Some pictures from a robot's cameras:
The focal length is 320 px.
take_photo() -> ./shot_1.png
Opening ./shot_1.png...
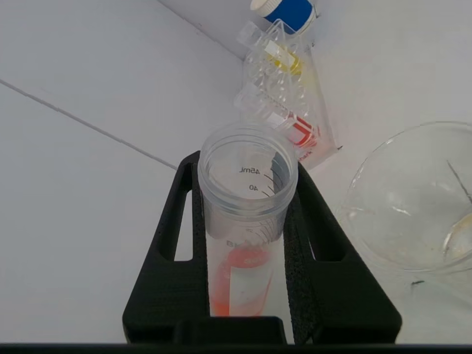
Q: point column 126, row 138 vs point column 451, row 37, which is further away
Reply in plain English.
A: point column 126, row 138
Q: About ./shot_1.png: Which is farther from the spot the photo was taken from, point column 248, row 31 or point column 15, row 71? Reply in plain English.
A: It's point column 248, row 31.
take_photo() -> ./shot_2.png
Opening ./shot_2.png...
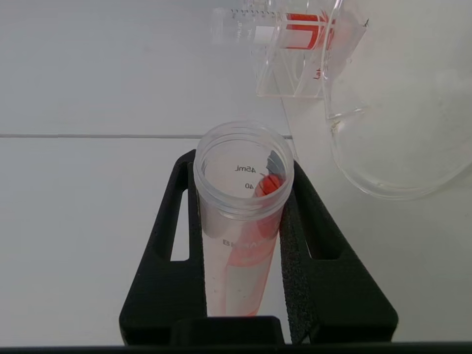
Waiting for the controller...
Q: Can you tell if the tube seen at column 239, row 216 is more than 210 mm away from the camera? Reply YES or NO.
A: NO
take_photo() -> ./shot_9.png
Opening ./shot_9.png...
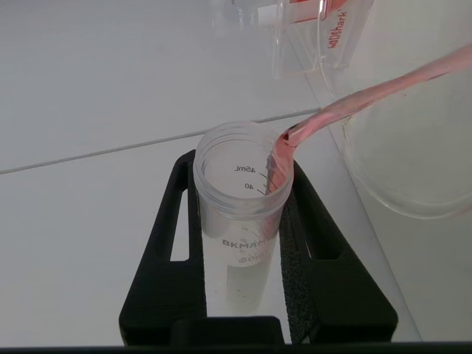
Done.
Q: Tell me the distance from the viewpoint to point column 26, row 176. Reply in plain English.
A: Around 372 mm.
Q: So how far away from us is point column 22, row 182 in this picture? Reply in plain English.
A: Approximately 368 mm.
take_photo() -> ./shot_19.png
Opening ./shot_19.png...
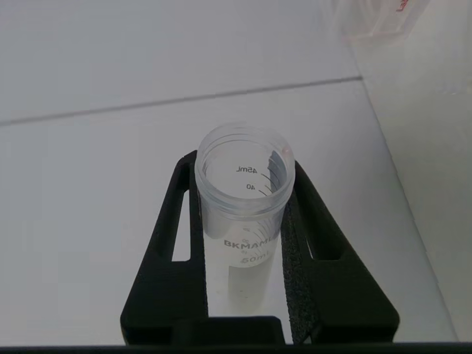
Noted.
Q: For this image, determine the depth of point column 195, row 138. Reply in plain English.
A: Roughly 364 mm.
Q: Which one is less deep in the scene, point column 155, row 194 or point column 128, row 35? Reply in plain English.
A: The nearer one is point column 155, row 194.
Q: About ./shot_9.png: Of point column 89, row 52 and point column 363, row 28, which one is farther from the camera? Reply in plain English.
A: point column 89, row 52
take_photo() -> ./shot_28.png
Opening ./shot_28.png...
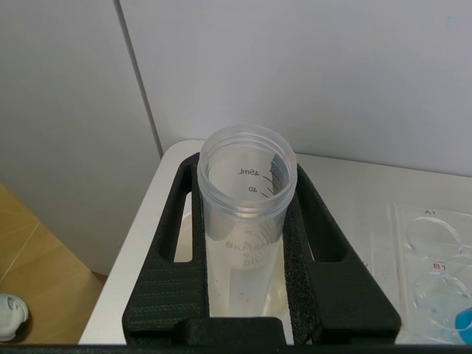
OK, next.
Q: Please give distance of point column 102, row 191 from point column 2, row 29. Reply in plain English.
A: That's roughly 308 mm.
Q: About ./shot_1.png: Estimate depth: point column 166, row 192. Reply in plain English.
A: 411 mm, roughly.
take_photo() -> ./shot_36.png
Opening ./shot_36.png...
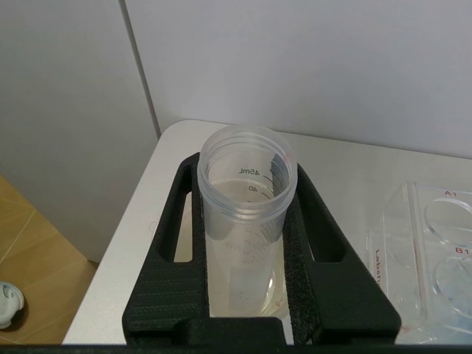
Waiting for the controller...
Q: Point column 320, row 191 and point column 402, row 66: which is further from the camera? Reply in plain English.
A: It's point column 320, row 191.
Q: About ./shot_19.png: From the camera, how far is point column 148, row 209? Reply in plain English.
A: The depth is 331 mm.
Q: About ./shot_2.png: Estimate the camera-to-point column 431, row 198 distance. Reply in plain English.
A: 221 mm.
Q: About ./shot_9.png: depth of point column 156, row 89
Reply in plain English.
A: Point column 156, row 89 sits about 429 mm away.
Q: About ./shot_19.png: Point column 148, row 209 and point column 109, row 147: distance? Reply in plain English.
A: approx 90 mm
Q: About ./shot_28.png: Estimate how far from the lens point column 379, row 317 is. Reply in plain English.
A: 67 mm from the camera.
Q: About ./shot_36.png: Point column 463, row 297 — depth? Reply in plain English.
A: 192 mm from the camera.
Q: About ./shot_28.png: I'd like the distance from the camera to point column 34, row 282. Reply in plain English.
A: Close to 1043 mm.
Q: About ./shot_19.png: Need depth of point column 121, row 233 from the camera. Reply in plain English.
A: I'd estimate 322 mm.
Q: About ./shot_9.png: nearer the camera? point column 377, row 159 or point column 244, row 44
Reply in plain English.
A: Point column 377, row 159, it seems.
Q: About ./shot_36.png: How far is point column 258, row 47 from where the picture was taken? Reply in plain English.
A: Depth: 262 mm.
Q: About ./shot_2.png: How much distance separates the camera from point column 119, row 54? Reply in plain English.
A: Looks like 451 mm.
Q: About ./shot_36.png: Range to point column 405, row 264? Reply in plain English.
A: Somewhere near 239 mm.
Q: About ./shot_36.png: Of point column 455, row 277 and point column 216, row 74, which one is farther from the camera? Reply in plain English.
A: It would be point column 216, row 74.
